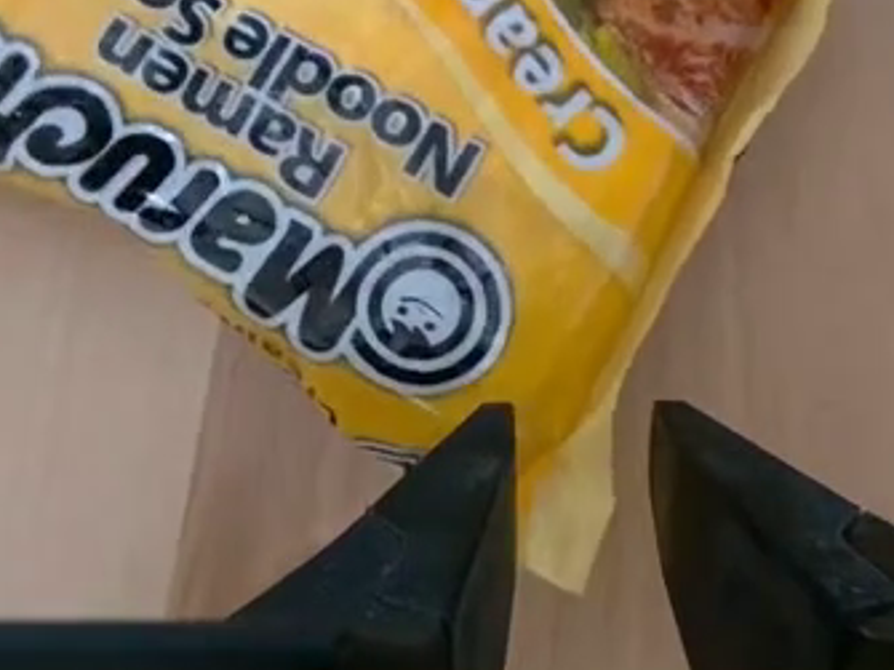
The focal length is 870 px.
In gripper coordinates, how is the yellow packet at pixel (x=350, y=94) offset from the fingertips? In cm, please.
left 3.2 centimetres; up 4.2 centimetres; forward 2.2 centimetres
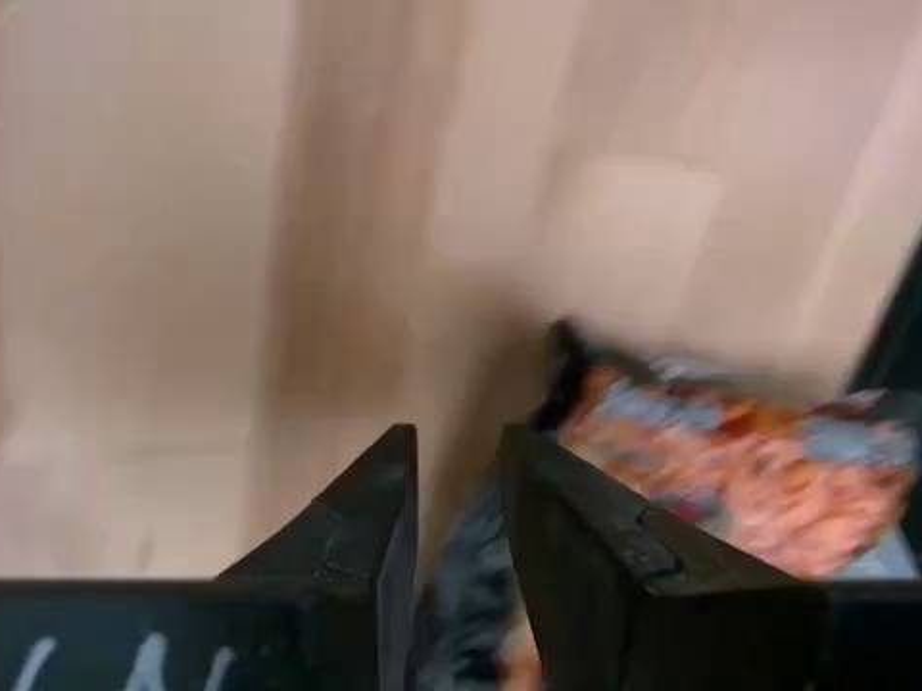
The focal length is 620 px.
In gripper coordinates, how is the loose packet at pixel (x=750, y=471) offset from the fingertips? In cm, please.
right 6.3 centimetres; down 1.4 centimetres; forward 2.0 centimetres
